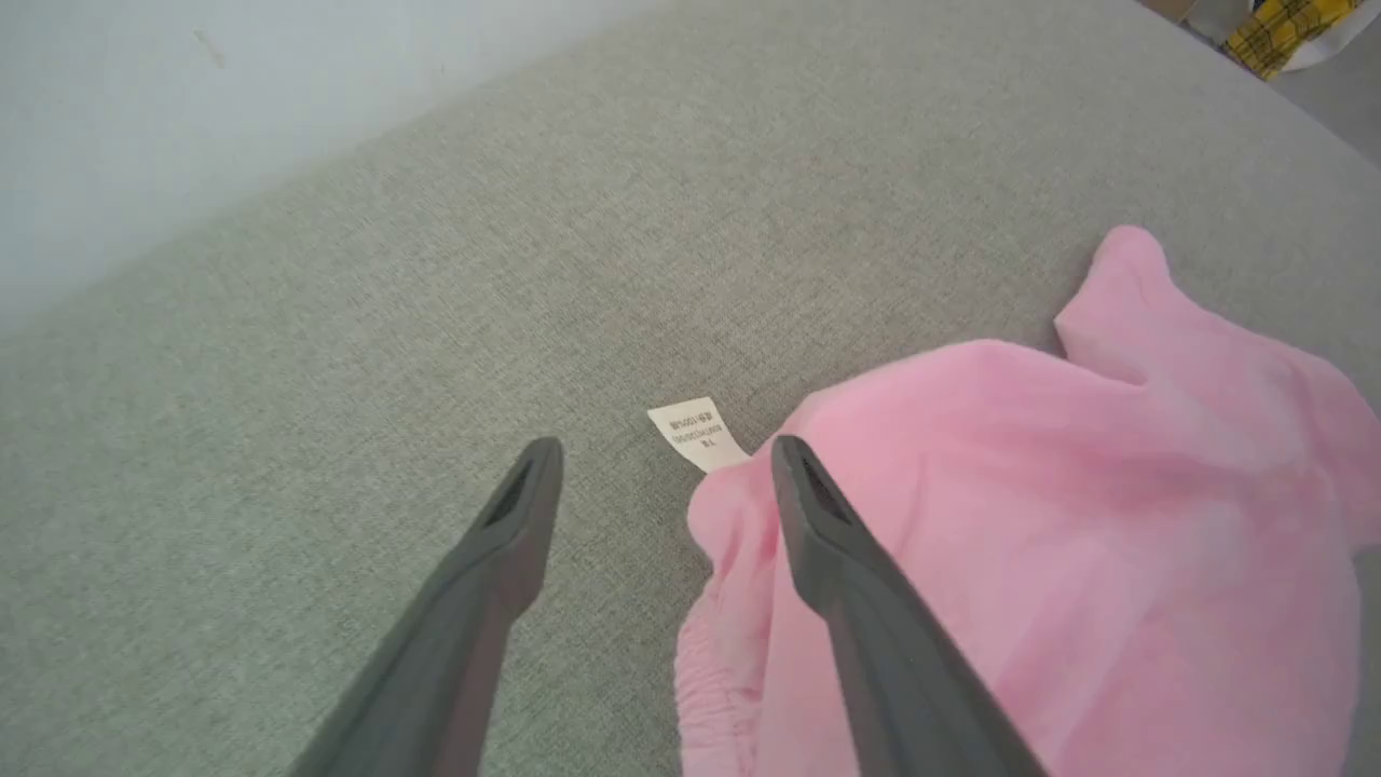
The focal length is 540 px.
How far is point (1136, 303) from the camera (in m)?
0.21
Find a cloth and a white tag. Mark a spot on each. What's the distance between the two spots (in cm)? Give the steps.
Cloth: pixel (1115, 500), depth ≈ 17.0 cm
White tag: pixel (687, 422), depth ≈ 17.9 cm
Gap in the image plane ≈ 14.1 cm
Depth gap = 17.9 - 17.0 = 0.9 cm
Straight-line distance = √(gap in the image plane² + depth gap²) = √(14.1² + 0.9²) = 14.1 cm
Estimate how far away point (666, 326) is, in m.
0.20
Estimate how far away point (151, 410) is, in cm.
17.1
